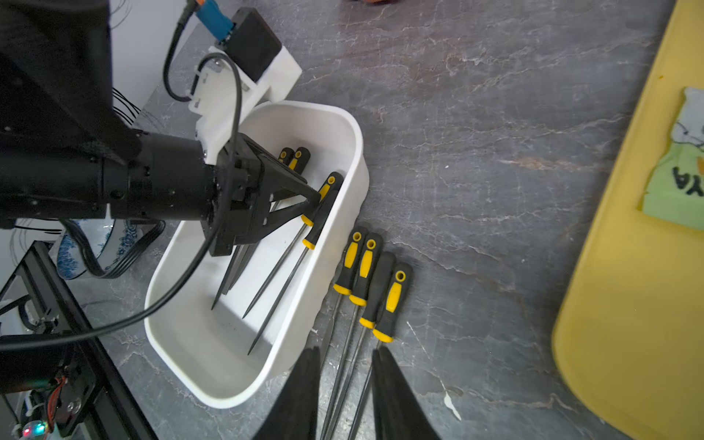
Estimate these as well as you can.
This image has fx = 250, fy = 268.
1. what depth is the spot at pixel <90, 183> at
5.5 inches.
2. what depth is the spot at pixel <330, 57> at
13.9 inches.
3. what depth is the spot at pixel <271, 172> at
7.2 inches.
